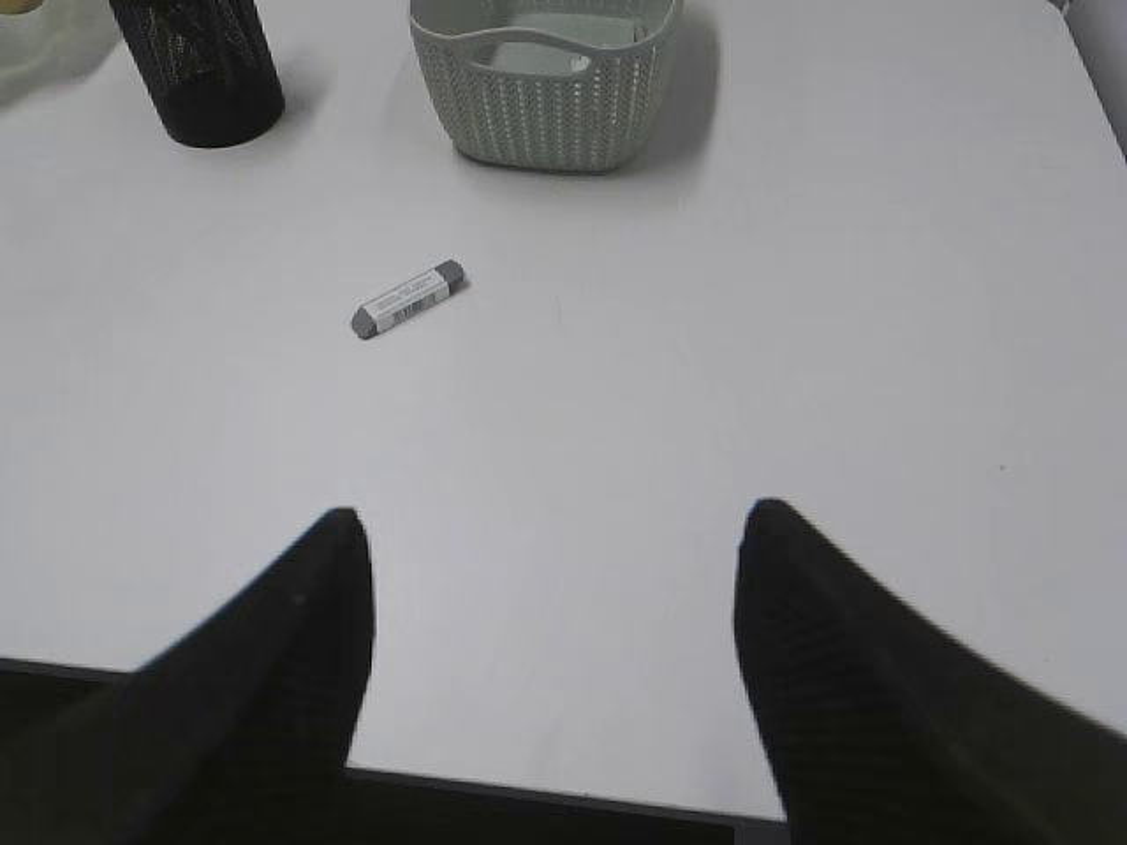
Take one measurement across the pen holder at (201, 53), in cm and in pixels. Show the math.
True size ≈ 7.3 cm
Opposite edges: (144, 81), (265, 43)
Size in pixels = sqrt((265 - 144)^2 + (81 - 43)^2) = 127 px
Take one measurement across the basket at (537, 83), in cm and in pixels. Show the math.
True size ≈ 13.5 cm
Opposite edges: (427, 86), (666, 86)
Size in pixels = 666 - 427 = 239 px
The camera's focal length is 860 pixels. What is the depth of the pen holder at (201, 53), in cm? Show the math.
Distance from the camera = focal length * true size / size in pixels = 860 * 7.3 / 127 = 49.4 cm
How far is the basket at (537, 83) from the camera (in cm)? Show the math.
Distance from the camera = focal length * true size / size in pixels = 860 * 13.5 / 239 = 48.6 cm
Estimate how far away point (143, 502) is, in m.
0.383
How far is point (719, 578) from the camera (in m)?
0.354
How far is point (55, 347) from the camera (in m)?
0.440
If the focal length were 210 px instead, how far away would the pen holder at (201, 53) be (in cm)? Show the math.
Distance from the camera = focal length * true size / size in pixels = 210 * 7.3 / 127 = 12.1 cm
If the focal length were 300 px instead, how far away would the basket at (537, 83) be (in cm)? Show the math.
Distance from the camera = focal length * true size / size in pixels = 300 * 13.5 / 239 = 16.9 cm
